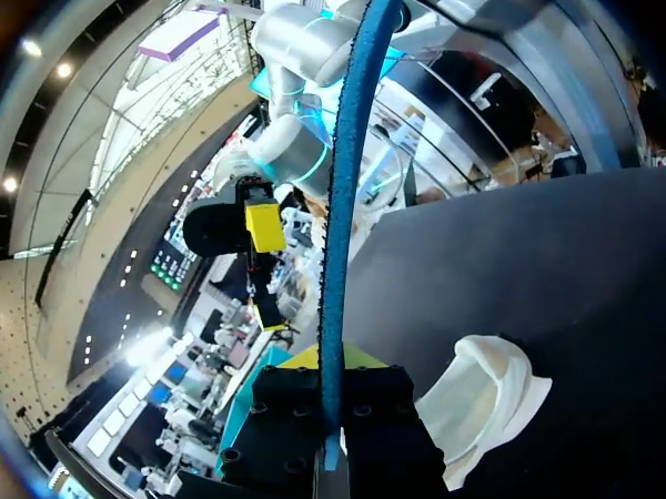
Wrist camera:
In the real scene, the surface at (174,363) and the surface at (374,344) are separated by 6.59 metres, point to point.
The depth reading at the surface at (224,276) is 6.42 metres.
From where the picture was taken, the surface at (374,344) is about 0.48 metres away.
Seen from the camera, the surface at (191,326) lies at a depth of 5.93 metres.
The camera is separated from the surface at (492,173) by 1.62 metres.
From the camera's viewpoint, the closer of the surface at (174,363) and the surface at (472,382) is the surface at (472,382).
